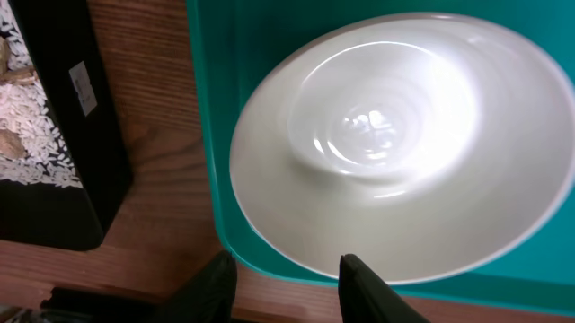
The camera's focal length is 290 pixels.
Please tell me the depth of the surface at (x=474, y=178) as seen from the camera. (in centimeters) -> I'd say 13 centimeters.
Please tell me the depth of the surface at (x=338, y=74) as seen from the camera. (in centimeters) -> I'd say 12 centimeters.
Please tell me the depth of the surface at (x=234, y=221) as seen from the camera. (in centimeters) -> I'd say 19 centimeters.
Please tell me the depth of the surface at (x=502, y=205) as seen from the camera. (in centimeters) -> I'd say 12 centimeters.
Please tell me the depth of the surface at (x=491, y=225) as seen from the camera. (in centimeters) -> I'd say 12 centimeters.
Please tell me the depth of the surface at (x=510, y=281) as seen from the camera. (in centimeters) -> I'd say 20 centimeters.
